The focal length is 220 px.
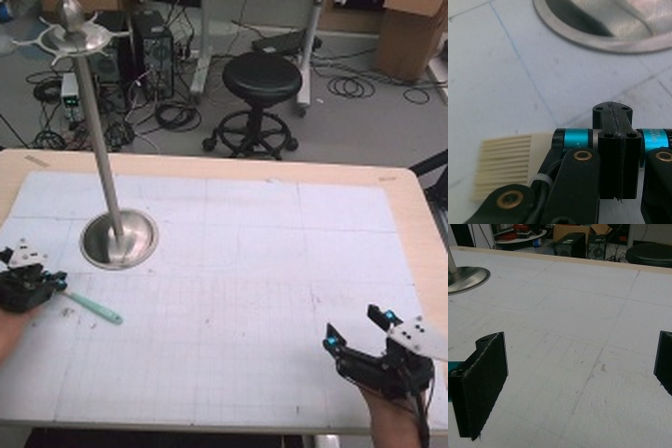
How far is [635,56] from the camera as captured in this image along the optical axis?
133 mm

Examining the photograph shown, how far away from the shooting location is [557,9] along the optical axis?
0.158m

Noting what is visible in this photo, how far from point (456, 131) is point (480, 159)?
0.025 metres

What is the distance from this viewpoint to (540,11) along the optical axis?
0.533 ft

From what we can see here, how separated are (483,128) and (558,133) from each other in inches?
2.48

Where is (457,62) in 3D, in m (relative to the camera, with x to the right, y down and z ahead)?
(-0.070, -0.034, 0.159)

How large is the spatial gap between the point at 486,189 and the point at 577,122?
58 mm

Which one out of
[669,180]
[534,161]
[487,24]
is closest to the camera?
[669,180]

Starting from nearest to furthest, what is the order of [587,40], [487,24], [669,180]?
[669,180] → [587,40] → [487,24]

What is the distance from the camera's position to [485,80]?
147mm

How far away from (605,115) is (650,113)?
0.041 meters

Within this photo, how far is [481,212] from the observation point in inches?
2.13

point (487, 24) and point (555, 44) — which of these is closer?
point (555, 44)

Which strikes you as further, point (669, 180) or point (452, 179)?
point (452, 179)

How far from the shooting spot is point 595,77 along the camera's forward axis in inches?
5.21

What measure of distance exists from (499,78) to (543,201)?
0.340 feet

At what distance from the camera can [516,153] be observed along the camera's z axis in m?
0.121

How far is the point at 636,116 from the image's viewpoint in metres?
0.116

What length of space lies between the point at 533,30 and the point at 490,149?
89 mm

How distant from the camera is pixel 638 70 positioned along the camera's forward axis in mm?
129

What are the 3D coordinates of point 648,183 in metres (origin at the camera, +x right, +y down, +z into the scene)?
(0.029, 0.024, 0.068)

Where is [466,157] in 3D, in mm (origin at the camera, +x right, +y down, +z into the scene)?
(-50, 25, 125)

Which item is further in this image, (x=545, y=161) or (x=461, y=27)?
(x=461, y=27)
